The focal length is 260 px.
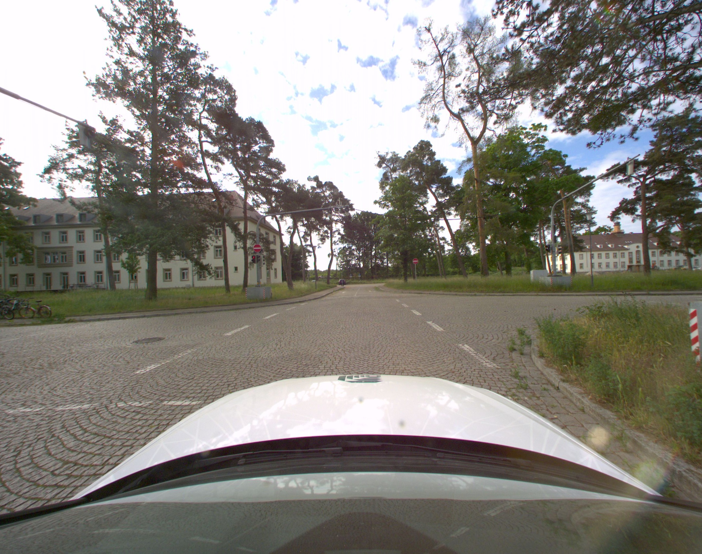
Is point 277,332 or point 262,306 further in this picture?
point 262,306

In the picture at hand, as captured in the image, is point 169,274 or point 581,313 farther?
point 169,274

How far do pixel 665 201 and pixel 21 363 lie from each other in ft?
129

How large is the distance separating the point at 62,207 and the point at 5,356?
66445 millimetres

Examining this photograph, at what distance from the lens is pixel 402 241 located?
31.6 m

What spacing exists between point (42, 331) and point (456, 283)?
25.0 meters

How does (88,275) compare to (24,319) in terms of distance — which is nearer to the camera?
(24,319)

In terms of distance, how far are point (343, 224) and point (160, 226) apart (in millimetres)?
32009

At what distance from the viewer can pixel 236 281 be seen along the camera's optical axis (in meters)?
43.3

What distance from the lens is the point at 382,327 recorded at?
7956mm

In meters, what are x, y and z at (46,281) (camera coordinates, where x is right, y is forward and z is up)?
(-52.76, 44.73, -1.05)

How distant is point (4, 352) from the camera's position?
6937 mm

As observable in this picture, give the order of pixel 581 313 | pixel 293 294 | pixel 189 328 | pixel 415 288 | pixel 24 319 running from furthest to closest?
pixel 415 288 → pixel 293 294 → pixel 24 319 → pixel 189 328 → pixel 581 313

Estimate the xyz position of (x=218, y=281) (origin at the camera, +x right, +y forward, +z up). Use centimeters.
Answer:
(-2272, 4341, -96)

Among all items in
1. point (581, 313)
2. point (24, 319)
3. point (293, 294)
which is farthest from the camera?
point (293, 294)

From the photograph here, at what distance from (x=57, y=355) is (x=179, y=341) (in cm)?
239

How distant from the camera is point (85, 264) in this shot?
145ft

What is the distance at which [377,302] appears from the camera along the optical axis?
51.6 ft

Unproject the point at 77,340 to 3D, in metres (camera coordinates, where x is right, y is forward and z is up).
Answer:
(-8.36, 7.89, -1.93)

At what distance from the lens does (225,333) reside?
7890 millimetres

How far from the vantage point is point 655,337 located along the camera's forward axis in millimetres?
3648

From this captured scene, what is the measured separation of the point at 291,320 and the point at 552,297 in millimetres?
15591

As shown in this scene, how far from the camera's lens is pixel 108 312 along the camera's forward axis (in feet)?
47.2
